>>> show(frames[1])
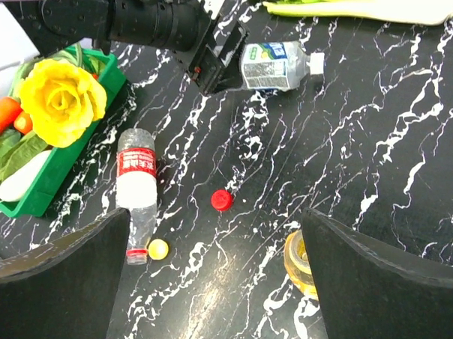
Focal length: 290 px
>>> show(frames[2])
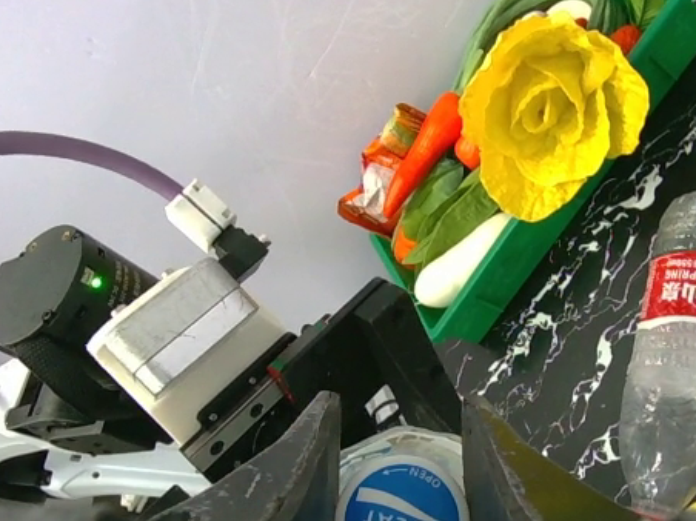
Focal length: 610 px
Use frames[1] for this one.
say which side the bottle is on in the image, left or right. Left
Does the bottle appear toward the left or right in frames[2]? Right
